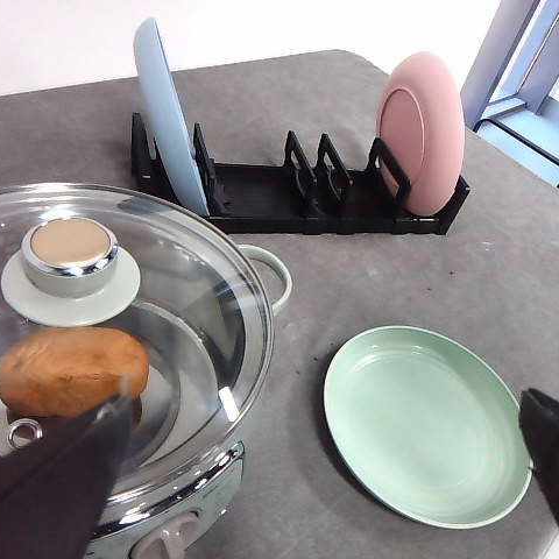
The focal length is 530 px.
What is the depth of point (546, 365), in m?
0.613
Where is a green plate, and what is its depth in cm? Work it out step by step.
Pixel: (423, 416)
Edges: (345, 344), (510, 509)
Apparent span = √((510 - 345)² + (509 - 344)²) = 233 px
Actual span ≈ 20.2 cm
Depth = focal length × actual span / apparent span = 530 × 20.2 / 233 = 45.9 cm
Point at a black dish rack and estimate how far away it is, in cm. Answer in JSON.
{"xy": [292, 197], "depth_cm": 69.4}
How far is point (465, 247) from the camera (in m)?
0.735
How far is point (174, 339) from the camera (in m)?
0.448
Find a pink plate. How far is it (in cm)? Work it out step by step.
Pixel: (419, 113)
Edges: (398, 65), (451, 196)
Apparent span = √((451 - 398)² + (196 - 65)²) = 141 px
Actual span ≈ 17.8 cm
Depth = focal length × actual span / apparent span = 530 × 17.8 / 141 = 66.9 cm
